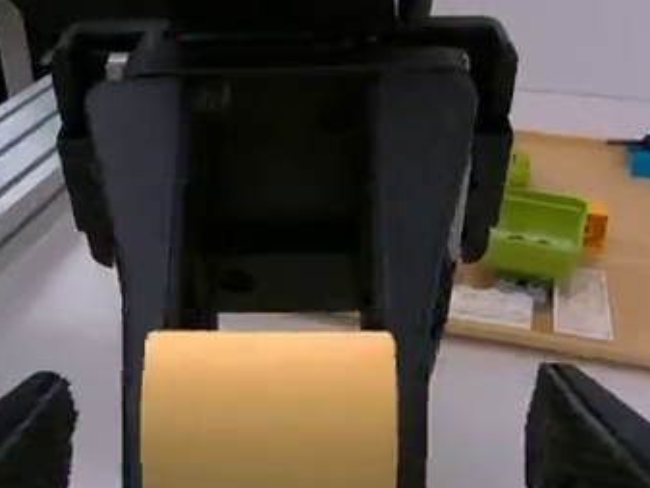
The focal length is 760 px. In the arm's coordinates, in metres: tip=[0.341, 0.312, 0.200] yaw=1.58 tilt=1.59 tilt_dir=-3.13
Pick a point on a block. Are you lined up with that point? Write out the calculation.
Block: at (267, 429)
Spot straight below the gripper: (306, 409)
Offset right in the picture: about -0.005 m
Offset up in the picture: about -0.004 m
Picture right, in the arm's axes = (cos(yaw), sin(yaw)) = (cos(1.58), sin(1.58)) = (-0.009, 1.000)
Picture up, in the arm's axes = (-sin(yaw), cos(yaw)) = (-1.000, -0.009)
Move = offset right * picture right + offset up * picture up = -0.005 * (-0.009, 1.000) + (-0.004) * (-1.000, -0.009) = (0.004, -0.005) m
Goal = tip + move = (0.341, 0.312) + (0.004, -0.005) = (0.345, 0.307) m
Length of the move = sqrt(0.004^2 + (-0.005)^2) = 0.006 m
Lined up (within 0.02 m)? 0.006 < 0.02, so yes
